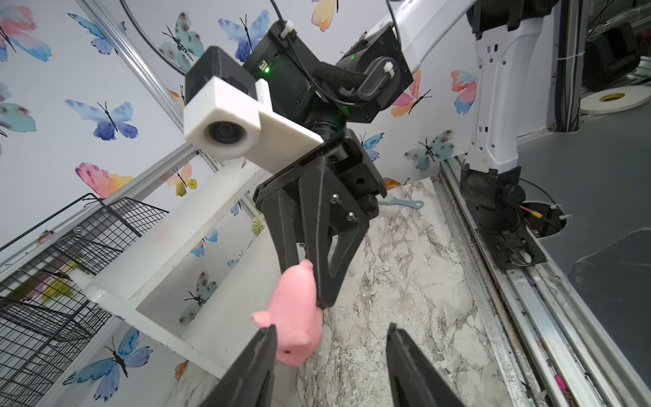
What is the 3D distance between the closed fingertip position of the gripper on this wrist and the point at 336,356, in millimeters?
410

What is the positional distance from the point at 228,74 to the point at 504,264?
501 mm

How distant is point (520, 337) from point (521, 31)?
0.398m

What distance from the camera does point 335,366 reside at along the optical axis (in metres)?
0.430

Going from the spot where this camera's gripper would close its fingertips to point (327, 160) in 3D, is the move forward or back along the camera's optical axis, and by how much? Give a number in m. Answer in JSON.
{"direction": "forward", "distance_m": 0.057}

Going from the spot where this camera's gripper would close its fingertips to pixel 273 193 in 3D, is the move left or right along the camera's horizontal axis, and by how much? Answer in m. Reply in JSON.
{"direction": "left", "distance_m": 0.040}

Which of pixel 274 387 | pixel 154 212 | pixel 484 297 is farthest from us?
pixel 154 212

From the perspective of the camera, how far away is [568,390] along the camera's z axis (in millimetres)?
280

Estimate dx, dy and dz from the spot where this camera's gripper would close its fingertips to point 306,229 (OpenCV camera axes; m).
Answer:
(-0.013, -0.038, 0.041)

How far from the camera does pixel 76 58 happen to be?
0.548 meters

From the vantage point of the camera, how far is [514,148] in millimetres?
360

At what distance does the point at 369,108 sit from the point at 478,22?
23.4 centimetres

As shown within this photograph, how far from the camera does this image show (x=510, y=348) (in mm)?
344

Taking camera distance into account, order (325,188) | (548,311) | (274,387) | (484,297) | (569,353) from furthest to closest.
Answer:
1. (274,387)
2. (484,297)
3. (548,311)
4. (569,353)
5. (325,188)

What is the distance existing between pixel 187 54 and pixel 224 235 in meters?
0.527

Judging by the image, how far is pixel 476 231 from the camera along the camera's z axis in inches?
19.41

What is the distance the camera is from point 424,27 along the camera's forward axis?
0.733 ft

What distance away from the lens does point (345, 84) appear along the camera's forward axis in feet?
0.674

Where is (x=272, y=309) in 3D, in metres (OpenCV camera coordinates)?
(-0.030, 0.050, 0.119)

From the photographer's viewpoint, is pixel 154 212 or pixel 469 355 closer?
pixel 469 355

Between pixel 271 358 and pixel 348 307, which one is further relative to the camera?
pixel 348 307

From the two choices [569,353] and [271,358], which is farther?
[569,353]

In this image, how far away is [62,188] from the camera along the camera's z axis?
0.471 metres

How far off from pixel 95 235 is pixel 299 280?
1.980 ft

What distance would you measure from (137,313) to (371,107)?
304 mm

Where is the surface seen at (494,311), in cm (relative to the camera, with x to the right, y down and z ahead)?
(28.7, 16.8, 39.5)

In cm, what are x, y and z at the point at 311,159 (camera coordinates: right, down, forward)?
(-1.2, -3.2, 16.3)
